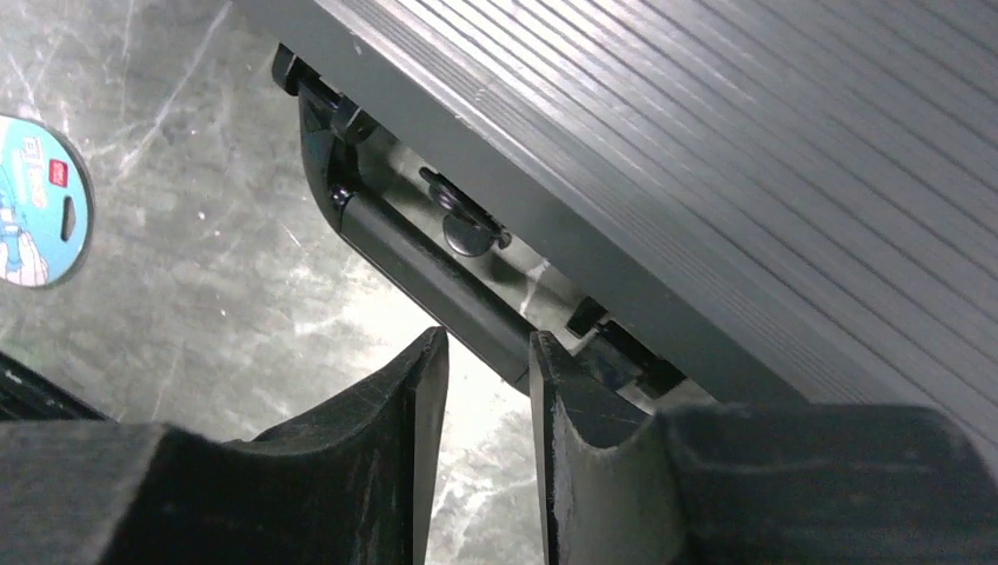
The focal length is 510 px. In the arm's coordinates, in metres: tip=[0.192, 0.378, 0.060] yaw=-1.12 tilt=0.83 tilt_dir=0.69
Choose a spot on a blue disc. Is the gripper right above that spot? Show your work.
Blue disc: pixel (46, 200)
Spot straight below the gripper: (507, 331)
Offset right in the image ≈ -0.236 m
Offset up in the image ≈ 0.050 m
Image right, in the arm's axes = (cos(yaw), sin(yaw)) = (cos(-1.12), sin(-1.12)) = (0.436, -0.900)
Image up, in the arm's axes = (-sin(yaw), cos(yaw)) = (0.900, 0.436)
Move = offset right * image right + offset up * image up = -0.236 * (0.436, -0.900) + 0.050 * (0.900, 0.436) = (-0.058, 0.234) m
Target = tip + move = (0.192, 0.378) + (-0.058, 0.234) = (0.134, 0.612) m
Distance to move = sqrt((-0.058)^2 + 0.234^2) = 0.241 m
Lined up (within 0.02 m)? 0.241 >= 0.02, so no
